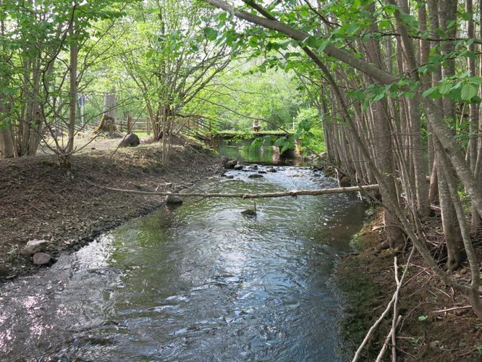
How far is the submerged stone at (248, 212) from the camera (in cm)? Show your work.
Edges: (241, 212), (256, 214)
Physical span ~ 40.1 cm
Apparent span = sqrt((256 - 241)**2 + (214 - 212)**2) = 15 px
Focal length ~ 360 px
Distance from the camera = focal length * physical span / apparent span = 360 * 40.1 / 15 = 962.4 cm
